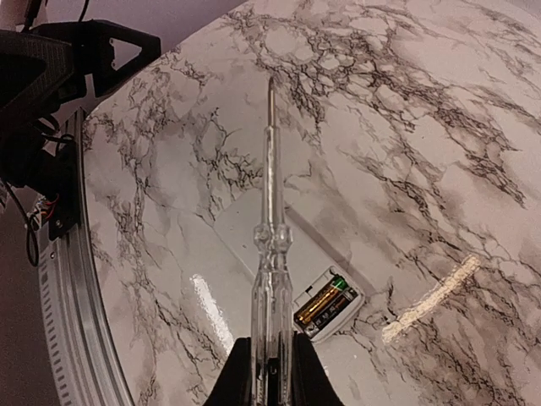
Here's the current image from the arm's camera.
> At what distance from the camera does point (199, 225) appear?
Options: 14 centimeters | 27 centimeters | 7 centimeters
27 centimeters
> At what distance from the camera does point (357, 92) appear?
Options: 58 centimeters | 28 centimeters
28 centimeters
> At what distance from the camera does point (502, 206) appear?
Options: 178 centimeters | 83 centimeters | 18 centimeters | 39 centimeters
18 centimeters
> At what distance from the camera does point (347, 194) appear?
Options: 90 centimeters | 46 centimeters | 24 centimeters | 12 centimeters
24 centimeters
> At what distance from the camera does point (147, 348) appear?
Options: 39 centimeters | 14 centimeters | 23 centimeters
23 centimeters
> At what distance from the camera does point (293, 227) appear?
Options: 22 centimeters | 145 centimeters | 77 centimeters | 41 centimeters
22 centimeters
